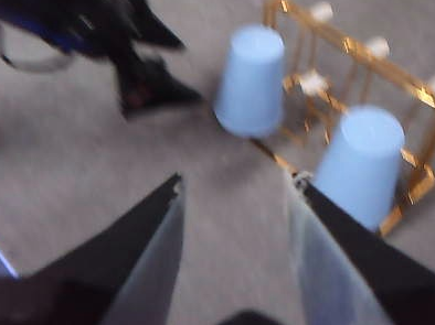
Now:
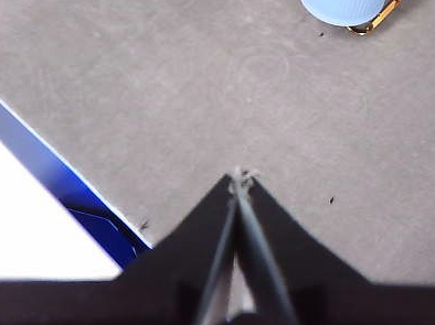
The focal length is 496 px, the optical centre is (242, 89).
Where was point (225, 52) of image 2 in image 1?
[240, 248]
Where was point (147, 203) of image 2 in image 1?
out of view
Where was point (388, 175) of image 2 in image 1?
out of view
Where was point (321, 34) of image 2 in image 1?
hidden
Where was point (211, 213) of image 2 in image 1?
on the gripper
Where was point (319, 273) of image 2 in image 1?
on the gripper
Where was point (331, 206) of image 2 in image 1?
out of view
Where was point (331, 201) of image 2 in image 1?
out of view
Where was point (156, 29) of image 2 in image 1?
hidden
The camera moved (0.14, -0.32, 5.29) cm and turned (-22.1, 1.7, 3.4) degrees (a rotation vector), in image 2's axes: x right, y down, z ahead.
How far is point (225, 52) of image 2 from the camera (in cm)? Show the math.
Same point in image 1: (240, 248)
Lens distortion: small
With the camera's turn undone = (240, 248) rotated by (22.1, -1.7, -3.4) degrees = (229, 52)
Parallax in x = 229 - 225 = 4 px, too small to triangulate
Depth by eye ≈ 48.7 cm
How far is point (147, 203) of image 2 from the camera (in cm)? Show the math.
Same point in image 1: out of view, so can't triangulate
Depth by eye ≈ 42.8 cm
